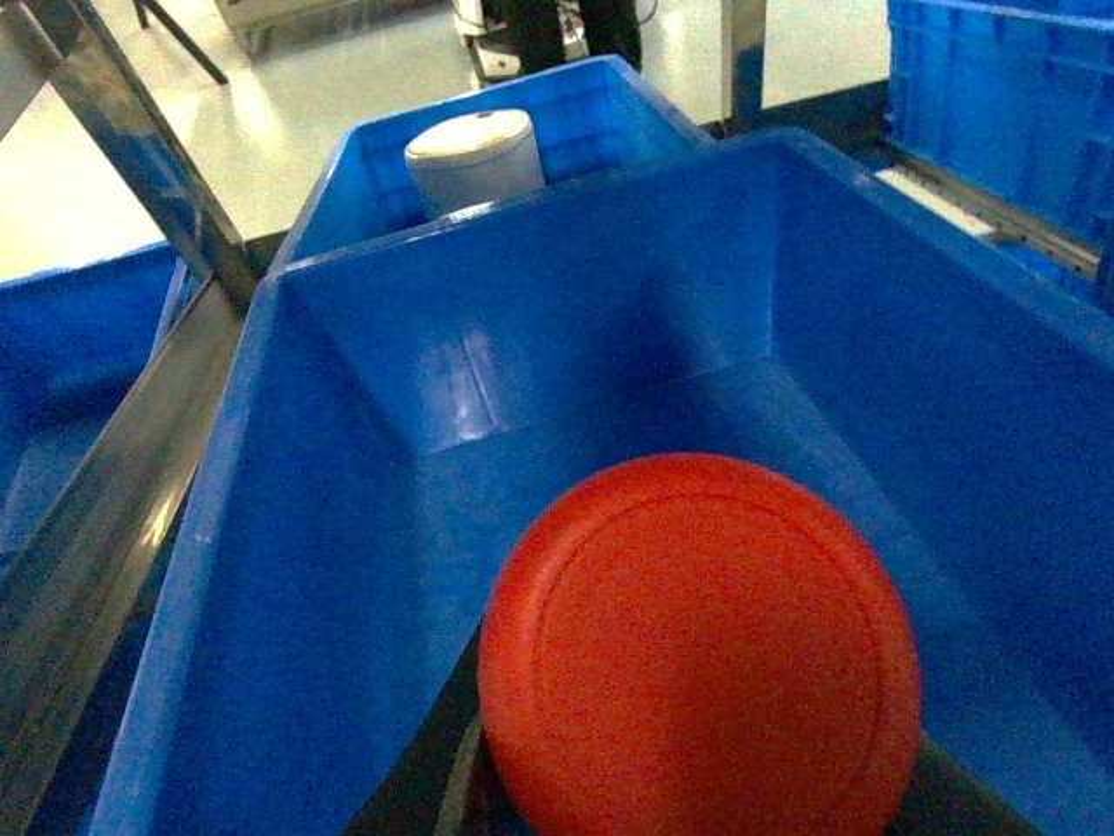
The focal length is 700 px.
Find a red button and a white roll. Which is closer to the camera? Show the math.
Red button: pixel (700, 650), depth ≈ 6.1 cm
White roll: pixel (474, 157), depth ≈ 72.6 cm
Compare the depths: 6.1 < 72.6
Answer: red button
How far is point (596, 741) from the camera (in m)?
0.061
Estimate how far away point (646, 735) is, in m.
0.060
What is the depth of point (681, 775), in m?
0.059
